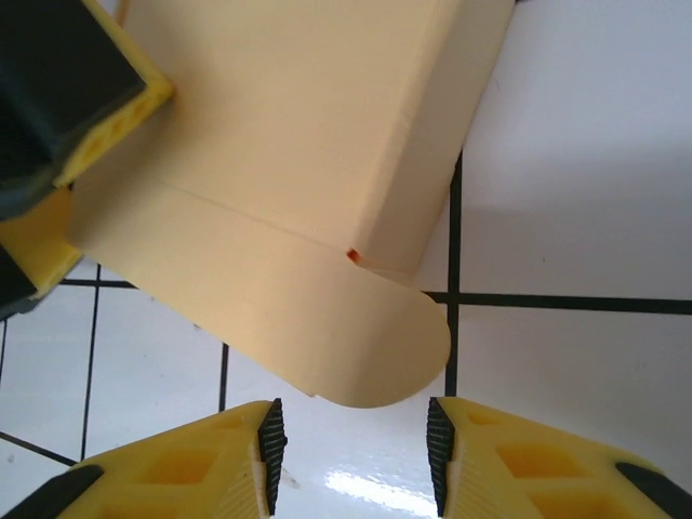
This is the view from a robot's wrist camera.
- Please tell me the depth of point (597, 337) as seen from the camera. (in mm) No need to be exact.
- 120mm
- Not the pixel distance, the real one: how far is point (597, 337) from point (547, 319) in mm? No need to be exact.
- 14mm
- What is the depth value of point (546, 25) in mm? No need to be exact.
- 135mm
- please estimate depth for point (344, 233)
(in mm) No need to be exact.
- 115mm
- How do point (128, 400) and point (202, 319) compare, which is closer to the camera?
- point (202, 319)
